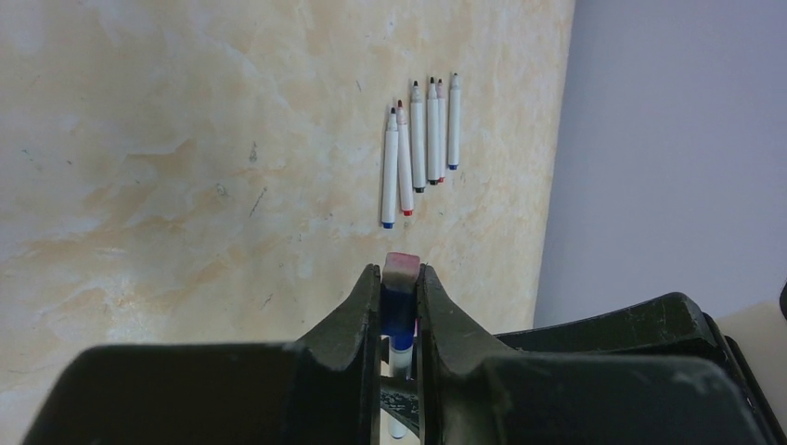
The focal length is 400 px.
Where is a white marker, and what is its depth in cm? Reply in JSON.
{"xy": [406, 173], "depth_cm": 31.2}
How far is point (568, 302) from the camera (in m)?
0.741
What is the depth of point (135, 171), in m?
0.159
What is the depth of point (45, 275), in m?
0.140
